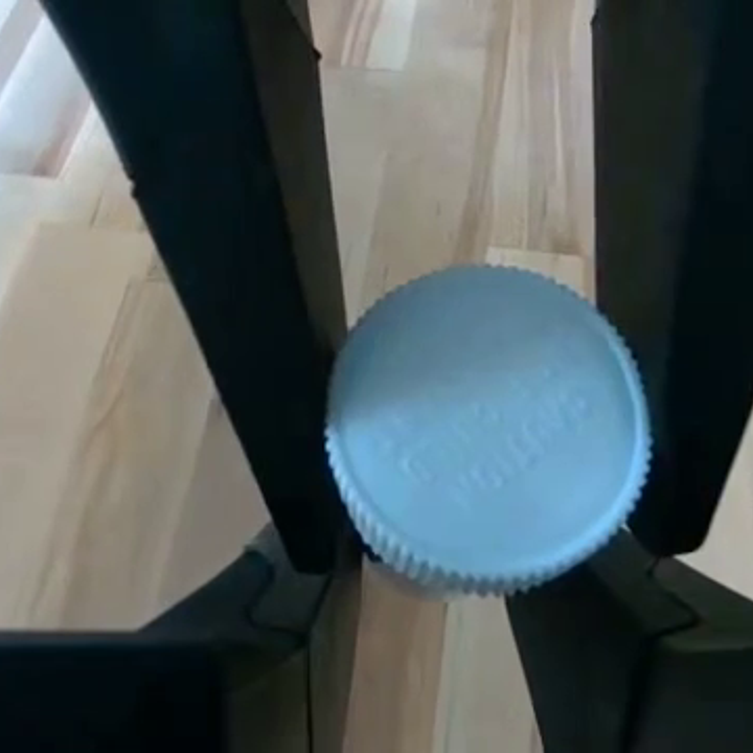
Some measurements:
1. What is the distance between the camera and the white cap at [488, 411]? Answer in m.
0.067 m.
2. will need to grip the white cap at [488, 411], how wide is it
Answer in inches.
1.2 in
